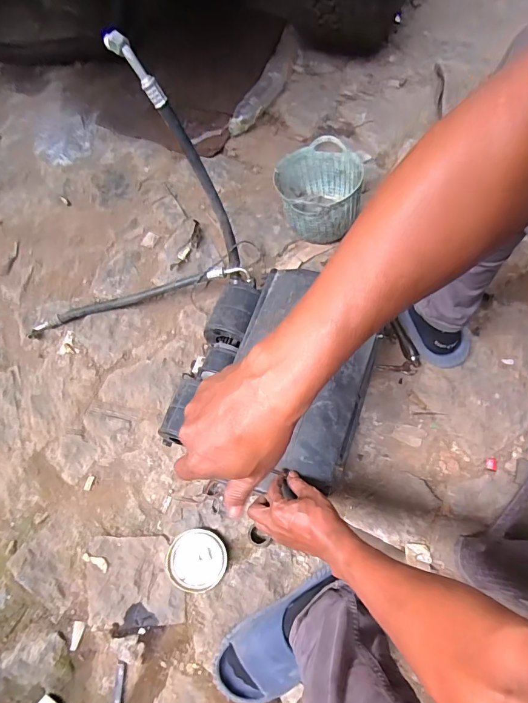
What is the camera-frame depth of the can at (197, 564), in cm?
71.7
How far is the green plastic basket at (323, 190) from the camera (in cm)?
87.1
